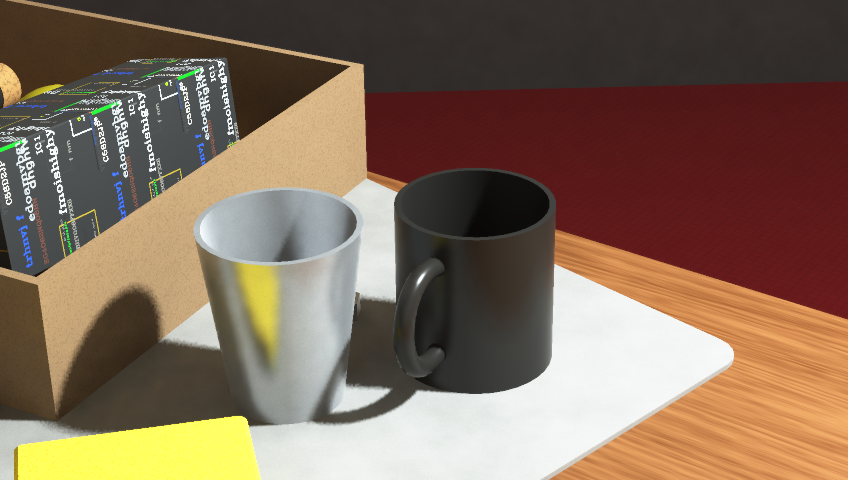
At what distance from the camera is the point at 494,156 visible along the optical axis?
3.085 metres

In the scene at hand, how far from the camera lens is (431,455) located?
0.775 m

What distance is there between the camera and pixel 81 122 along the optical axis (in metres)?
0.868

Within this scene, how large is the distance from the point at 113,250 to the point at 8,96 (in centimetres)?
30.1

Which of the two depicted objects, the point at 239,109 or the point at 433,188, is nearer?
the point at 433,188

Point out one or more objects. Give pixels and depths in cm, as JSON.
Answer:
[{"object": "mug", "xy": [474, 279], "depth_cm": 79.1}]

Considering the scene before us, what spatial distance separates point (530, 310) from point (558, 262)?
13.8 centimetres

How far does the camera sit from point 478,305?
797 millimetres

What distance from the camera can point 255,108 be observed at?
104.9cm

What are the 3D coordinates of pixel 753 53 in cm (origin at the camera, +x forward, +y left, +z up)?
(334.5, -65.6, 37.1)

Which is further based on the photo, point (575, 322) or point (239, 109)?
point (239, 109)

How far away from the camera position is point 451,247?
78.5 cm

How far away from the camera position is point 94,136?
878 mm

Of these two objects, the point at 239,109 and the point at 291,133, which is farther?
the point at 239,109

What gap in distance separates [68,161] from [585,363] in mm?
283

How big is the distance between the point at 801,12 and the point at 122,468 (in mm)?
2780

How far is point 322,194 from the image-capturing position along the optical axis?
808mm

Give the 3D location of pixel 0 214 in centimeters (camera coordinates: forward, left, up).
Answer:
(81.9, 20.6, 1.2)
